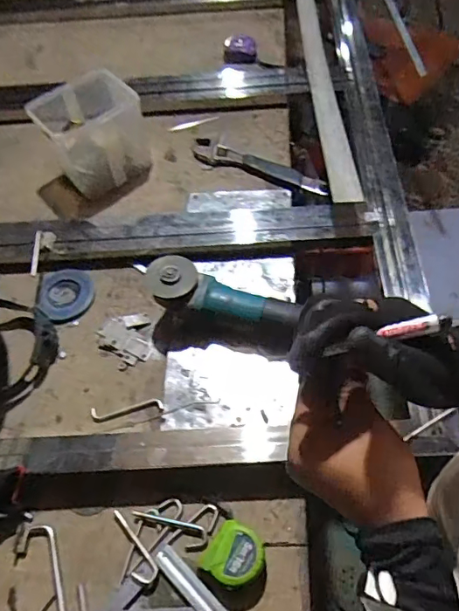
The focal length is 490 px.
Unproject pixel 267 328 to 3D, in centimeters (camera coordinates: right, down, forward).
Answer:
(5.5, 3.3, 70.5)

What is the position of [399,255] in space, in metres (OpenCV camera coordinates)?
(0.262, -0.077, 0.739)

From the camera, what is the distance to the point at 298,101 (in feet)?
3.18

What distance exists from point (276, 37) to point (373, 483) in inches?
41.21

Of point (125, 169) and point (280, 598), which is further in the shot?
point (125, 169)

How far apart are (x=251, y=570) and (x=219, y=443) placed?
0.15 m

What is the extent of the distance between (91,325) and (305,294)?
996mm

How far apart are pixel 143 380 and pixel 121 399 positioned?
0.04m

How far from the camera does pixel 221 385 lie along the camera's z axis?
70.7cm

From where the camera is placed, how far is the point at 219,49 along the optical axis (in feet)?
3.61

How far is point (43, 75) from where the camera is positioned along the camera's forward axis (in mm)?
1172

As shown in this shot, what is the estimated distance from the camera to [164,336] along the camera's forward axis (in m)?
0.74

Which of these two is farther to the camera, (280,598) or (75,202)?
(75,202)

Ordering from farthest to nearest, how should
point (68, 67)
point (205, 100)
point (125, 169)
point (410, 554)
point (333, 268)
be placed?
point (333, 268), point (68, 67), point (205, 100), point (125, 169), point (410, 554)

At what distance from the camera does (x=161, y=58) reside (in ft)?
3.66

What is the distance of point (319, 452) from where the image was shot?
0.35 m

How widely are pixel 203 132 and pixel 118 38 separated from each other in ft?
1.09

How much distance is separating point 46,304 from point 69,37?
0.64 metres

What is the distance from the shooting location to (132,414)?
699mm

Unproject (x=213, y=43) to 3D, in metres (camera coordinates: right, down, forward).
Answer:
(-0.034, -0.582, 1.086)

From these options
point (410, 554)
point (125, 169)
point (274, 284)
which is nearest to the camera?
point (410, 554)

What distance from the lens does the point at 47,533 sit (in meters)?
0.63
